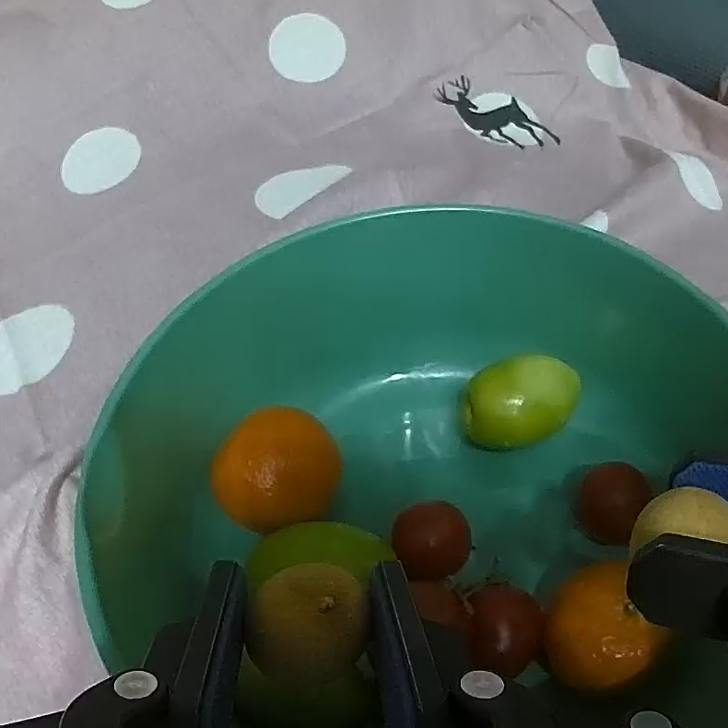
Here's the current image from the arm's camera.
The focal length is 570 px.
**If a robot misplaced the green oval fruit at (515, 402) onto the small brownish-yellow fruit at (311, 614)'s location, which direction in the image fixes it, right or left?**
Right

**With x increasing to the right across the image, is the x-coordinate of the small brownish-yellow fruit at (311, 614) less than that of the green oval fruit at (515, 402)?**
Yes

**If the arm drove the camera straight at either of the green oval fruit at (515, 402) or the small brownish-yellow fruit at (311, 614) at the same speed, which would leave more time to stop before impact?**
The green oval fruit

